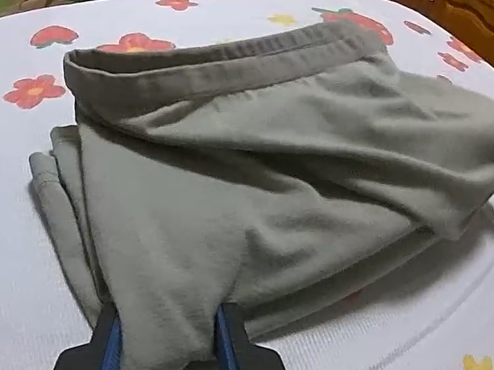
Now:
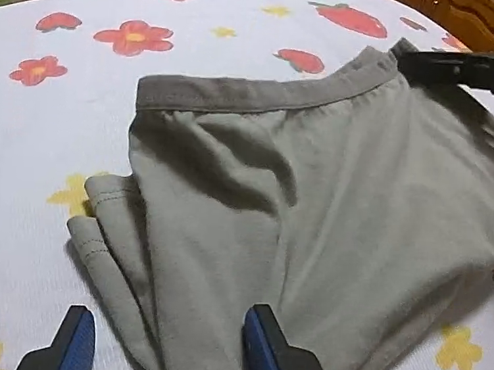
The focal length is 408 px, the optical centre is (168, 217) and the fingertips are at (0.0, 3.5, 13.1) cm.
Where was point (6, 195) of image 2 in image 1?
[7, 236]
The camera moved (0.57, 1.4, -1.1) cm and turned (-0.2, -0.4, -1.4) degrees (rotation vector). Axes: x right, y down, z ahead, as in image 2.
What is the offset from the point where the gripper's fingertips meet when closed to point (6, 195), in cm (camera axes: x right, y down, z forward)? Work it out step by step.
Match in image 1: (7, 236)
Lens distortion: small
Without the rotation = (7, 236) rotated by (0.2, 0.4, 1.4) degrees = (10, 231)
Disparity in y = 231 - 195 = 36 px
Pixels from centre = 231 - 217 = 14 px
Depth = (focal length * move down - pixels from centre * move ahead) / disparity = (408 * 1.4 - 14 * (-1.1)) / 36 = (571.2 - (-15.4)) / 36 = 586.6 / 36 = 16.3 cm
Right of the camera ~ -6.8 cm
Down from the camera ~ -0.9 cm
Offset = (right, down, depth) - fingertips = (-6.8, -0.9, 16.3) - (0.0, 3.5, 13.1) = (-6.8, -4.4, 3.2) cm
Would closing now pinch that exact spot? no
